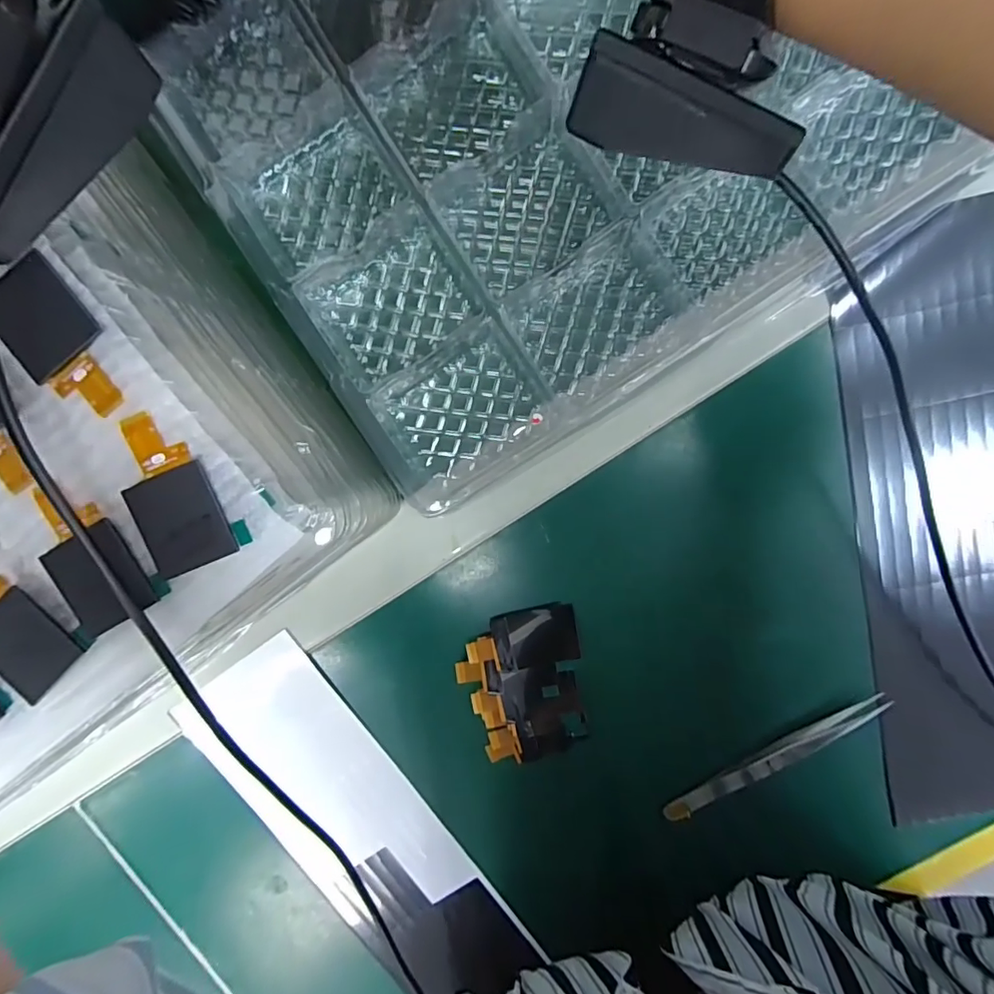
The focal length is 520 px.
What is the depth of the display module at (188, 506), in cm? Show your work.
Edges: (133, 415), (204, 566)
Physical size parallel to the image plane ≈ 5.4 cm
Size in pixels = √((204 - 133)² + (566 - 415)²) = 167 px
Depth = focal length · physical size / size in pixels = 520 · 5.4 / 167 = 16.8 cm
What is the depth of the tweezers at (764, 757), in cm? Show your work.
Edges: (663, 815), (888, 699)
Physical size parallel to the image plane ≈ 14.3 cm
Size in pixels = √((888 - 663)² + (815 - 699)²) = 253 px
Depth = focal length · physical size / size in pixels = 520 · 14.3 / 253 = 29.4 cm
